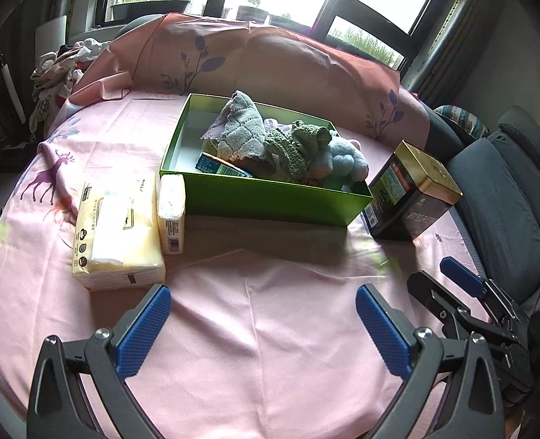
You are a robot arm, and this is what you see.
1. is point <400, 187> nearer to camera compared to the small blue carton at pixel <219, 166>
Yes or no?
No
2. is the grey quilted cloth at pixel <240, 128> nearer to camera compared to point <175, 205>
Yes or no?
No
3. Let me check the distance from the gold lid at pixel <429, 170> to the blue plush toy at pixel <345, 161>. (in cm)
13.5 cm
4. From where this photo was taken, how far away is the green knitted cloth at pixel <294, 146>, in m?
0.266 m
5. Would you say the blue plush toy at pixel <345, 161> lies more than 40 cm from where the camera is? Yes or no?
No
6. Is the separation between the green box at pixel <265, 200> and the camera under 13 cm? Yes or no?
No
